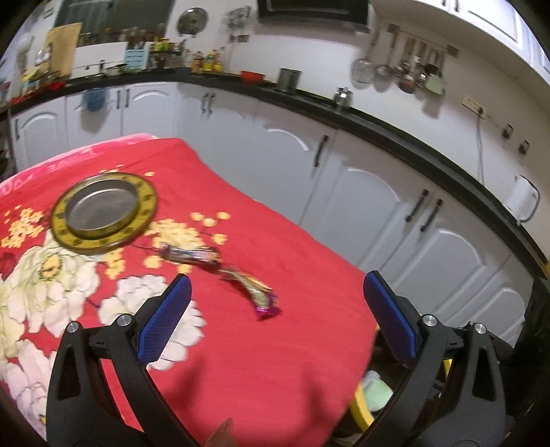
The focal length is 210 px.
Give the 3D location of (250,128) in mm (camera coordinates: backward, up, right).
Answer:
(-921, 420, -116)

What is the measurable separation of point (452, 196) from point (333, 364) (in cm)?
61.0

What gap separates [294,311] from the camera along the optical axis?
233 mm

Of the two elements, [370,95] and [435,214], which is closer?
[435,214]

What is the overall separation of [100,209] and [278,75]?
3.851 feet

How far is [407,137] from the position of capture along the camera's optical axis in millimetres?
934

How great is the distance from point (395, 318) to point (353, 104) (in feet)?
4.282

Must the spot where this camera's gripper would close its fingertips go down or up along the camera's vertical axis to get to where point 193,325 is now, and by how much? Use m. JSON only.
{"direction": "down", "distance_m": 0.073}

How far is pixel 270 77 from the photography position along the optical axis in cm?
132.1

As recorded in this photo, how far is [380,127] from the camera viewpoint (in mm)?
1017

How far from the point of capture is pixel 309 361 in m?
0.184

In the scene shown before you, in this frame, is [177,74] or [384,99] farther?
[177,74]

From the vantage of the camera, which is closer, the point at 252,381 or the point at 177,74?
the point at 252,381

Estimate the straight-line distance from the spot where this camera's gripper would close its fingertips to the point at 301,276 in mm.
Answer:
156

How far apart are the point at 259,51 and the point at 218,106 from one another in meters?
0.796

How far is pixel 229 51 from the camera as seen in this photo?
1415 millimetres

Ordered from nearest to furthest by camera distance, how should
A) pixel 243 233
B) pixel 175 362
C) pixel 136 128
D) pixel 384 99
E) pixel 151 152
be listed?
pixel 175 362 < pixel 243 233 < pixel 151 152 < pixel 384 99 < pixel 136 128

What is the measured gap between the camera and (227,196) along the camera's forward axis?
366mm

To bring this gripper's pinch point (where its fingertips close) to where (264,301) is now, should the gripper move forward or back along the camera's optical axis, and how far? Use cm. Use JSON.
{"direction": "forward", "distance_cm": 8.4}

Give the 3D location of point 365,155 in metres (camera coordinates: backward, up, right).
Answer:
(-0.637, 0.212, 0.302)

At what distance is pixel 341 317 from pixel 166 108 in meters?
1.583

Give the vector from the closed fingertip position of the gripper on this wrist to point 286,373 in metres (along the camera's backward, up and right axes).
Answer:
(-0.038, -0.118, 0.011)

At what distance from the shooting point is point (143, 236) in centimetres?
24.6

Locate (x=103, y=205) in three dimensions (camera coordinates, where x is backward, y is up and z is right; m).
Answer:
(-0.257, 0.022, -0.275)

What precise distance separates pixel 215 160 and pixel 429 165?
3.498ft

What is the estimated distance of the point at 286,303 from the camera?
239 millimetres

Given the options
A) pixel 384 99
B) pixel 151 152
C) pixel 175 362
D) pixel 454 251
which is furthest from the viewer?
pixel 384 99
